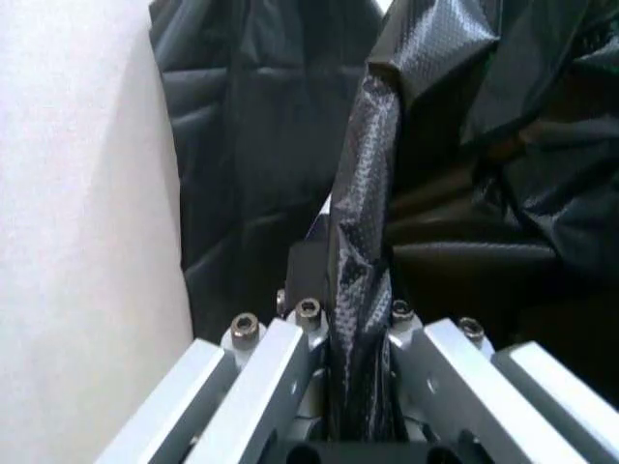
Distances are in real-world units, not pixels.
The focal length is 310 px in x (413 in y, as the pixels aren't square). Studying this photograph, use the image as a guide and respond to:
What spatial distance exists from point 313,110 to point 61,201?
0.804 feet

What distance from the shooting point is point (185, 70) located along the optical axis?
0.793 ft

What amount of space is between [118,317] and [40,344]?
0.060 metres

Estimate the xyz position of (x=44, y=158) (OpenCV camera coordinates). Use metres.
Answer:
(-0.209, -0.046, 0.244)

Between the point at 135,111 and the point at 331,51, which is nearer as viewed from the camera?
the point at 135,111

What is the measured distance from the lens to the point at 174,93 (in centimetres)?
23.7

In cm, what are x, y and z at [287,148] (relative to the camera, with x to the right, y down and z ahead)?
(-2.1, -7.0, 33.5)

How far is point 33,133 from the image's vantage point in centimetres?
23.8

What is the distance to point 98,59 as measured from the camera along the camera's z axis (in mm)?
252

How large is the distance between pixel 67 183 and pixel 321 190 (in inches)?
9.48

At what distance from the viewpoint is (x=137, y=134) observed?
0.279 metres

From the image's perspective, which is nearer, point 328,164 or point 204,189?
point 204,189

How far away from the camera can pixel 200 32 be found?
0.247 meters

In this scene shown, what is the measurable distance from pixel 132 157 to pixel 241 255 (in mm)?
119

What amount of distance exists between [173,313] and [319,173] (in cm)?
19.6

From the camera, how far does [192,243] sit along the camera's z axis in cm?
27.3

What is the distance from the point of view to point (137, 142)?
28.0 cm

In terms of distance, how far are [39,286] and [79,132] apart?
0.103 meters

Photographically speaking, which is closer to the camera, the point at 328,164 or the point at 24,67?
the point at 24,67

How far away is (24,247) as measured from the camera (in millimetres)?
248

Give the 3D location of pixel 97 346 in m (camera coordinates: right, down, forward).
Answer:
(-0.200, 0.080, 0.293)
